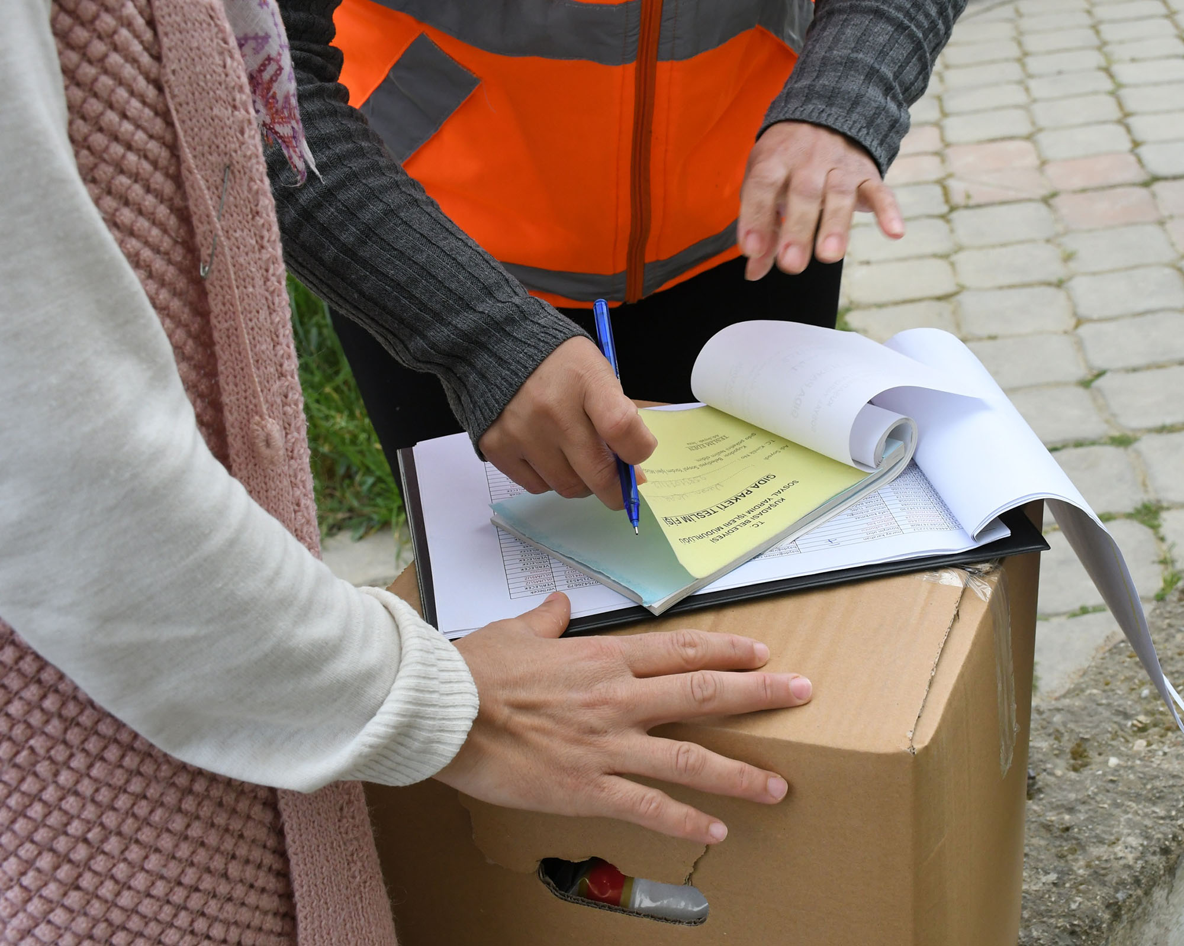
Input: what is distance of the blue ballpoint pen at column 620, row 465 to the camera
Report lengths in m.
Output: 0.808 m.
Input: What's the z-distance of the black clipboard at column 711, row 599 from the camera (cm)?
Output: 78.6 cm.
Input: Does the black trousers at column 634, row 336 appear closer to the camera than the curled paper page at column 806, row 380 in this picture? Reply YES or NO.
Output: NO.
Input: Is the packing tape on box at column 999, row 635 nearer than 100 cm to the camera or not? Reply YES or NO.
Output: YES.
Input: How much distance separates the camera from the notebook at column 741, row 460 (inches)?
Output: 33.9 in.
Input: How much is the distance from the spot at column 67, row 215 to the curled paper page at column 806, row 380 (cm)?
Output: 40.1 cm.
